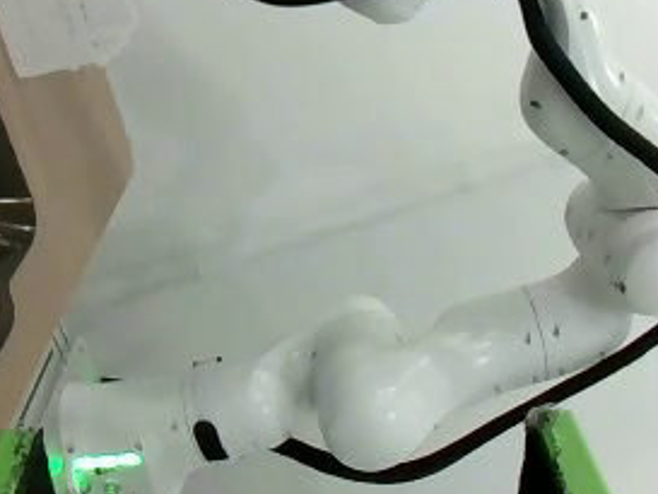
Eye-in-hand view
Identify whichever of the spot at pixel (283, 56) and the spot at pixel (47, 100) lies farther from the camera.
The spot at pixel (283, 56)
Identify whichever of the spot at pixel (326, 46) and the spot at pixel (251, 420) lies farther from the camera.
The spot at pixel (326, 46)
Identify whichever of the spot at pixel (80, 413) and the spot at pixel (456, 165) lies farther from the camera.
The spot at pixel (456, 165)
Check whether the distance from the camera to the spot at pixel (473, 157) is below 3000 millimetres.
Yes
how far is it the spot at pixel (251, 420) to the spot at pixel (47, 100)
356 millimetres
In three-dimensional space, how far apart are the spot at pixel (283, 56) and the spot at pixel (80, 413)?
594 millimetres
